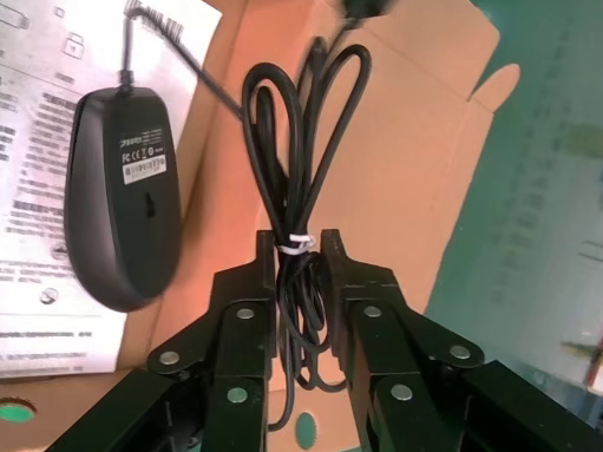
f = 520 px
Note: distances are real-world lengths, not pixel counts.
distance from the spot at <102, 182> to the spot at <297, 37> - 4.7 in
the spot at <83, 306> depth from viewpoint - 10.1 in
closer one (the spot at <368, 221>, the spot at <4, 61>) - the spot at <4, 61>
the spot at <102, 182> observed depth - 8.8 in
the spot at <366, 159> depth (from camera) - 14.0 in
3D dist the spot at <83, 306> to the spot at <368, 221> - 8.2 in
